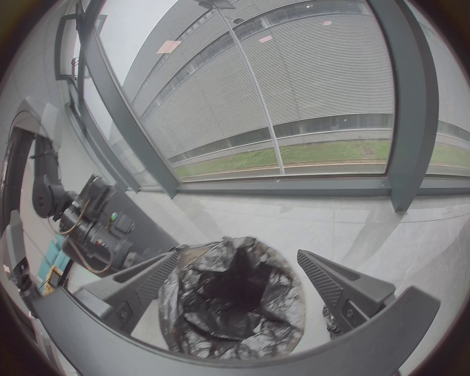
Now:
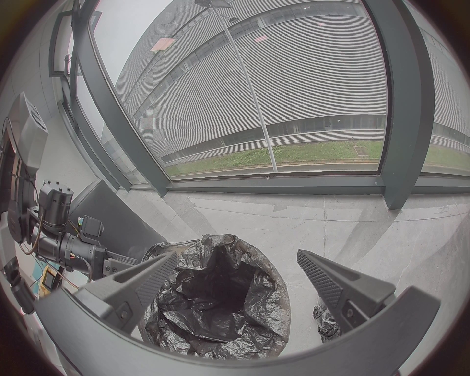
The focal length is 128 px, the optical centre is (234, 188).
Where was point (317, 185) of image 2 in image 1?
[325, 185]
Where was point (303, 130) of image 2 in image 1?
[310, 130]
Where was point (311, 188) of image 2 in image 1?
[319, 188]
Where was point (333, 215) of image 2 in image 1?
[342, 215]
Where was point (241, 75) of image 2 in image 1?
[246, 76]
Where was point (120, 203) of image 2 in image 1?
[133, 203]
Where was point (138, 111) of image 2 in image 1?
[145, 113]
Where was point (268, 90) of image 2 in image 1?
[275, 91]
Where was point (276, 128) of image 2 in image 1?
[283, 128]
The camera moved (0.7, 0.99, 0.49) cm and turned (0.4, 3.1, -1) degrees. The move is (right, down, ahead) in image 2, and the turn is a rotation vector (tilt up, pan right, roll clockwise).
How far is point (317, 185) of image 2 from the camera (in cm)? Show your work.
Match in image 1: (325, 185)
Lens distortion: too large to triangulate
Estimated depth: about 45.9 cm
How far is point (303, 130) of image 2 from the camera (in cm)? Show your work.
Match in image 1: (310, 130)
Lens distortion: too large to triangulate
Estimated depth: about 41.9 cm
